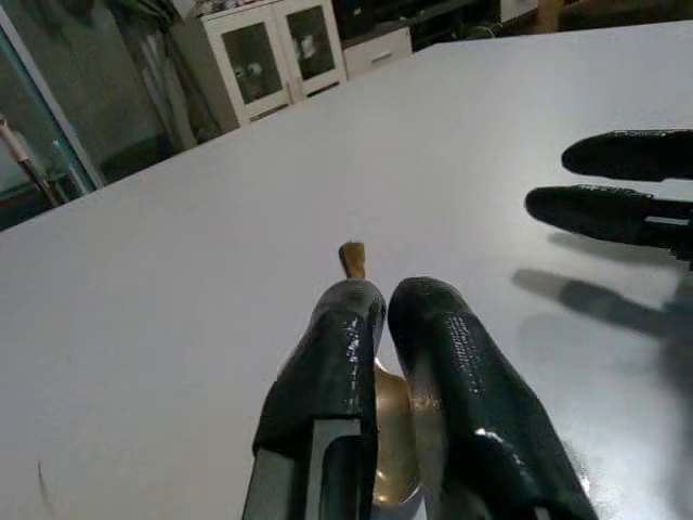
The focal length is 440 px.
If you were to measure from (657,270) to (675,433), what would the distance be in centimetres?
10.5

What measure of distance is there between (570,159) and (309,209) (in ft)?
0.692

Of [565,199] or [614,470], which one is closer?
[614,470]

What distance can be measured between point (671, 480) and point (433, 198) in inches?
9.73

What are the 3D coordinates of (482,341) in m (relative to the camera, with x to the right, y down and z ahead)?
(0.021, 0.013, 0.071)

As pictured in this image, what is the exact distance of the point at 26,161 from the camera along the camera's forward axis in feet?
2.855

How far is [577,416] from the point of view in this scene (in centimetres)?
17.0

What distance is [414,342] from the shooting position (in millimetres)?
80

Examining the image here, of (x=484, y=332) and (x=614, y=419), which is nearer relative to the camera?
(x=484, y=332)

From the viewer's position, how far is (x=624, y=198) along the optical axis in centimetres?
21.0

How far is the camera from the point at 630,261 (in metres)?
0.242

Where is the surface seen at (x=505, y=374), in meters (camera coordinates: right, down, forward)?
(0.023, 0.017, 0.065)

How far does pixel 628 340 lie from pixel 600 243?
0.082 meters

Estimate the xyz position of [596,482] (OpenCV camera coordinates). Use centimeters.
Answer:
(8.3, 7.5, 14.8)

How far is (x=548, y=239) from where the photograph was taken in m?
0.274

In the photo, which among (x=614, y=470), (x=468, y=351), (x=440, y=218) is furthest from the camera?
(x=440, y=218)

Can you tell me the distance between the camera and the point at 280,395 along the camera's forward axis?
0.214ft

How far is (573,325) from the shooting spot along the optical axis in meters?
0.212

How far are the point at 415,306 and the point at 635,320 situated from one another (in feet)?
0.574

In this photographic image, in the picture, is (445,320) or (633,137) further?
(633,137)

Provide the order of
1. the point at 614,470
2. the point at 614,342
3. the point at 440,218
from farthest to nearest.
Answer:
1. the point at 440,218
2. the point at 614,342
3. the point at 614,470

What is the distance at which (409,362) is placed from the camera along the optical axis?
3.17 inches
